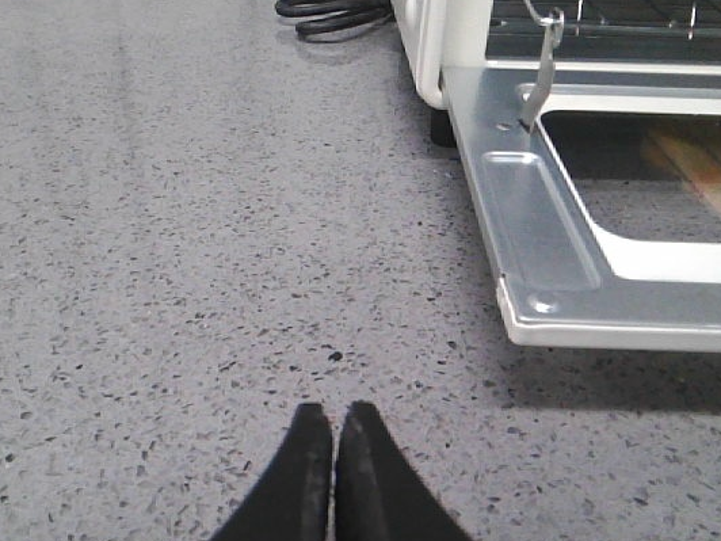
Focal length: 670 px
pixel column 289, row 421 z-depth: 177 millimeters.
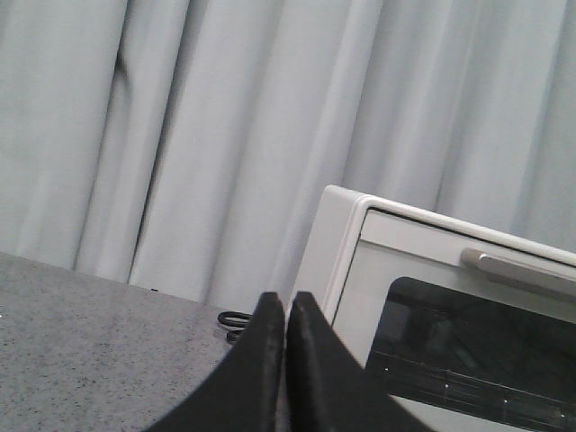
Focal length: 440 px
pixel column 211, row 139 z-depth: 600 millimeters.
